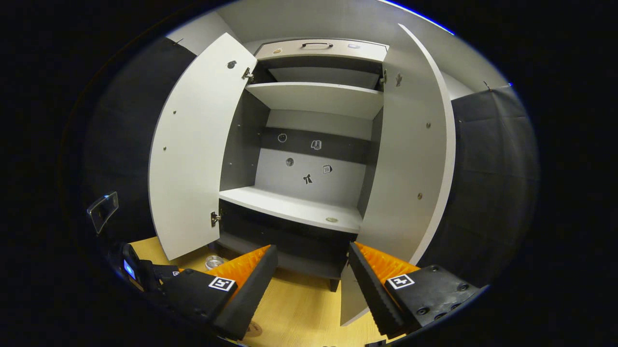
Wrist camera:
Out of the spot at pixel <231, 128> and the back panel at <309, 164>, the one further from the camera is the back panel at <309, 164>.
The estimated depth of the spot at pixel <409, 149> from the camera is 19 centimeters.
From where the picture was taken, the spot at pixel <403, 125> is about 22 centimeters away.
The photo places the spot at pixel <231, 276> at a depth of 8 centimeters.
